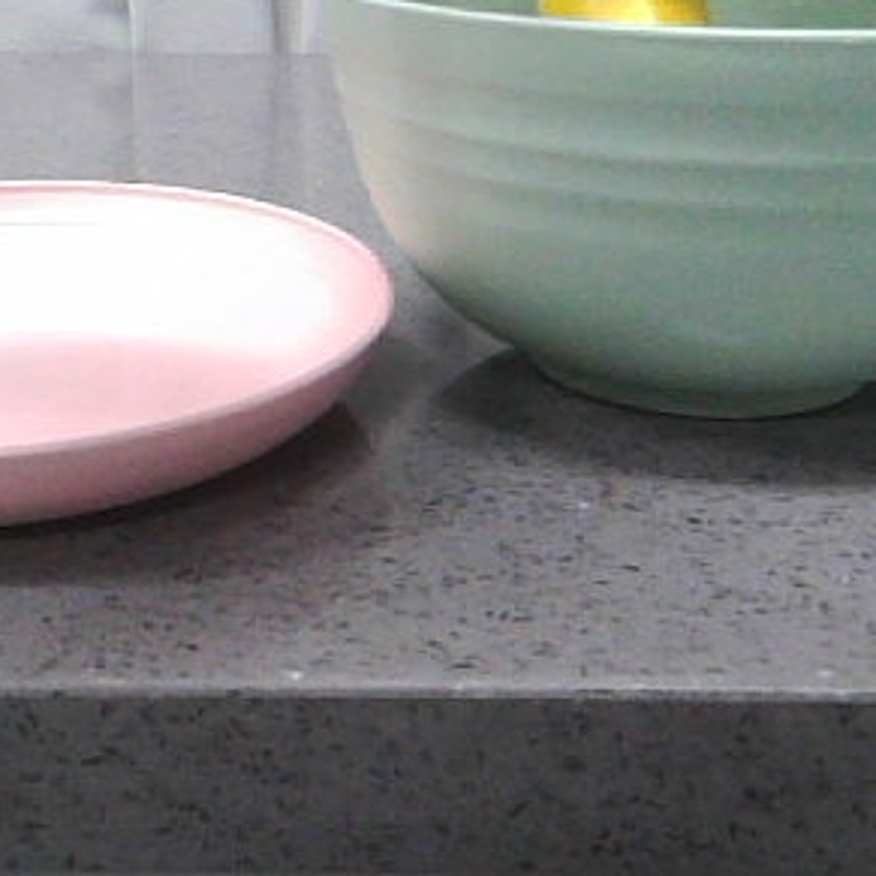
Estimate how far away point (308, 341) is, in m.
0.384
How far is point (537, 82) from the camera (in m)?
0.284
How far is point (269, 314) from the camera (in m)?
0.407
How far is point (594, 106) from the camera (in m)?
0.280
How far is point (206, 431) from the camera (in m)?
0.284
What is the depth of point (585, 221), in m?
0.294
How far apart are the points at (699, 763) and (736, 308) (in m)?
0.094
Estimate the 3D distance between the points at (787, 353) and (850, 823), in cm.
9.8
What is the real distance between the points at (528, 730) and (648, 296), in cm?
9.7
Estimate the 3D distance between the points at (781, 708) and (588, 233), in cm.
10.1
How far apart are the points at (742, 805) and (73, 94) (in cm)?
68.0
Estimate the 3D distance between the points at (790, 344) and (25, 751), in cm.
17.1
